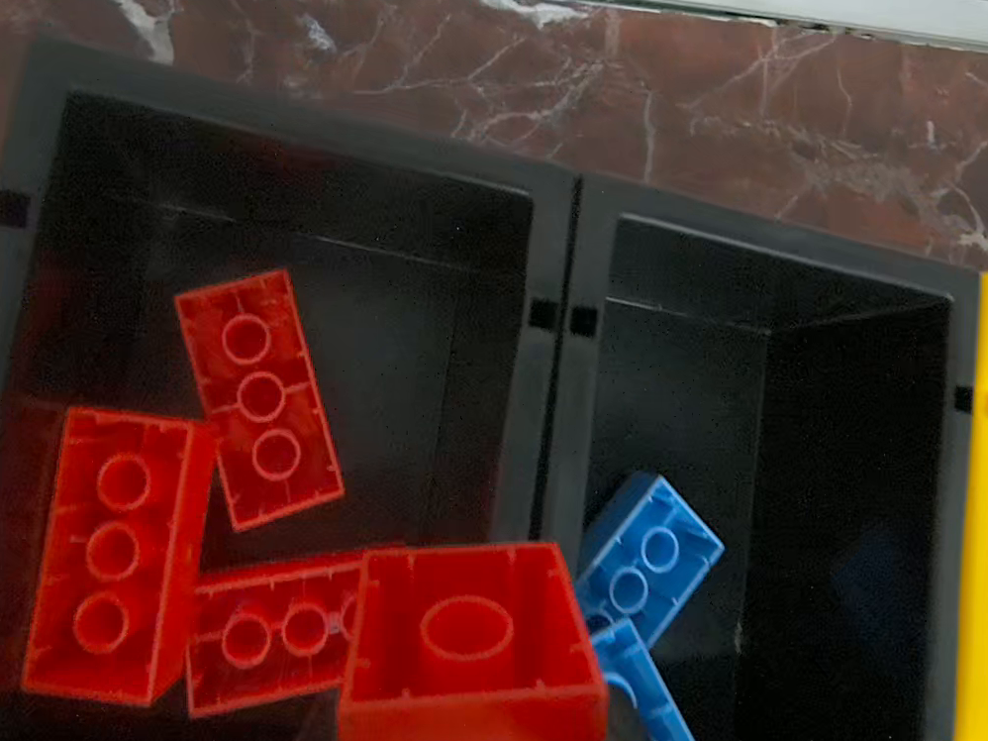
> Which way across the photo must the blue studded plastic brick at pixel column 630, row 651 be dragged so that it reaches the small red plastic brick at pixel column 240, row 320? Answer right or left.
left
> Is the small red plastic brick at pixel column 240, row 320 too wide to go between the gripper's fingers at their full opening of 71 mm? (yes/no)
no
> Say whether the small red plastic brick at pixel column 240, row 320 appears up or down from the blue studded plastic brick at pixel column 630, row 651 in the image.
up
